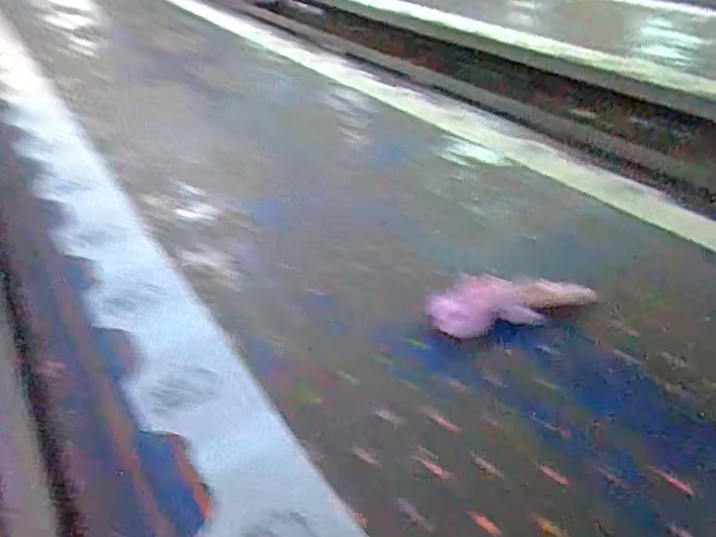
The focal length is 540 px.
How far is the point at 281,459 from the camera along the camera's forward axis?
60.3 centimetres

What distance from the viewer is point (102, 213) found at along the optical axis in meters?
1.039

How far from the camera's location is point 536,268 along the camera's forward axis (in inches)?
42.26

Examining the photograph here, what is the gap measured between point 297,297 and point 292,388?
182 mm

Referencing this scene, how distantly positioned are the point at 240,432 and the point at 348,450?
12.7cm

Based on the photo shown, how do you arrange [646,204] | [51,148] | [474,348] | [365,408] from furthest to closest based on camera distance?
[51,148] → [646,204] → [474,348] → [365,408]

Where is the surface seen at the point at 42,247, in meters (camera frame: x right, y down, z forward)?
(-0.545, -0.037, 0.927)

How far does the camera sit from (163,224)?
99.1 cm

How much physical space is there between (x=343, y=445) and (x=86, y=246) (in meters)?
0.612

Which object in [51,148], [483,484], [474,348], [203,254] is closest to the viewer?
[483,484]

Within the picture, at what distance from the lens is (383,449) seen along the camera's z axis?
618mm

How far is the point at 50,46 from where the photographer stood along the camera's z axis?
2067 millimetres

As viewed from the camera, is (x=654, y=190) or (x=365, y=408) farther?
(x=654, y=190)

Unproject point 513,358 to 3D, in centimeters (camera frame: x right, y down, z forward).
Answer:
(20.5, 11.8, 72.2)

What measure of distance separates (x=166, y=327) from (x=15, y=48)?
1533 mm

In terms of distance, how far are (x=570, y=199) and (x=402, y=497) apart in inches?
27.45

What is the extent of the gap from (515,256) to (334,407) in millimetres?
542

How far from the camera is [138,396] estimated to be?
65.4 cm

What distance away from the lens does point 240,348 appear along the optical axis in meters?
0.736

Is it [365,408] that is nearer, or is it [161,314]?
[365,408]

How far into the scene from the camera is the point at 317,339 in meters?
0.766

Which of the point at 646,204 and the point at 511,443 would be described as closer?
the point at 511,443

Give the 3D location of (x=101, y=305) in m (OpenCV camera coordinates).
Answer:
(-0.378, 0.054, 0.793)
